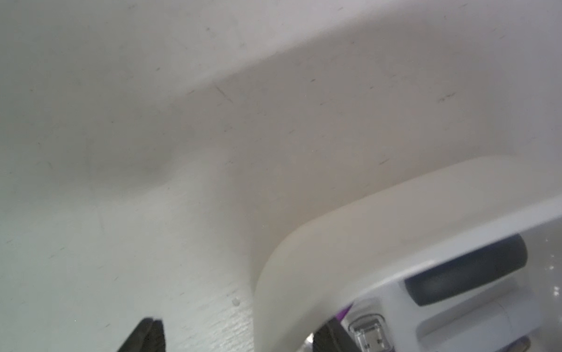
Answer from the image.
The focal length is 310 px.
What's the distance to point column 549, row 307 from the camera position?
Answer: 17.7 centimeters.
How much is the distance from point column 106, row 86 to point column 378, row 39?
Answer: 11.1 centimeters.
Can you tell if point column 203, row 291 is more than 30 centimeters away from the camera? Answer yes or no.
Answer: No.
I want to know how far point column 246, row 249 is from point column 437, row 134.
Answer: 9.5 centimeters.
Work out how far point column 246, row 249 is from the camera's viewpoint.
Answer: 14.2 centimeters.
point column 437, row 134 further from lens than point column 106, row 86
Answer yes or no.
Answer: Yes.
